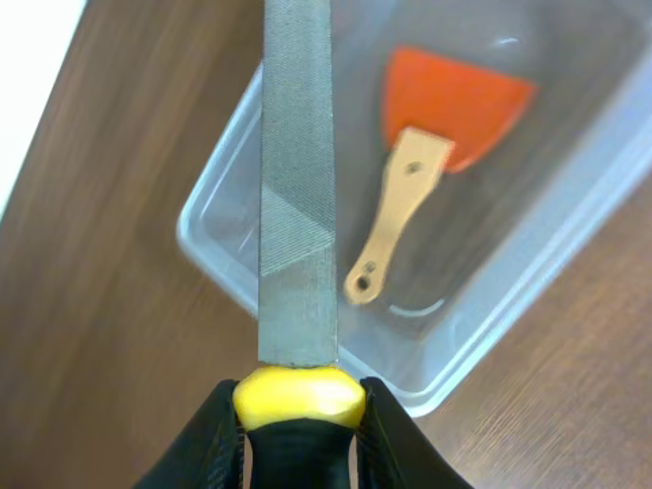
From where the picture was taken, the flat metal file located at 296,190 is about 0.09 m away.
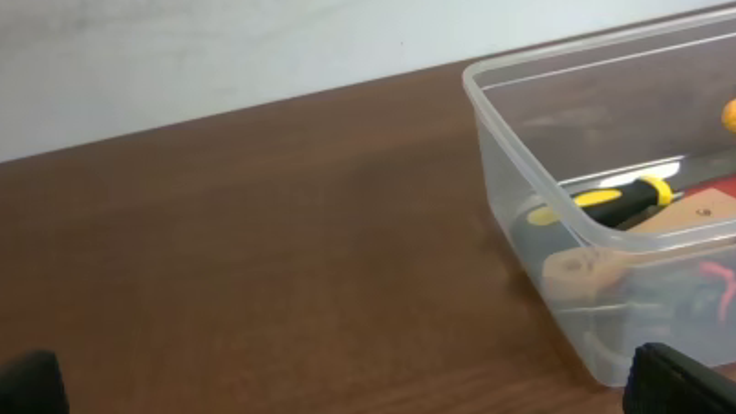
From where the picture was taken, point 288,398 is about 0.31 m away.
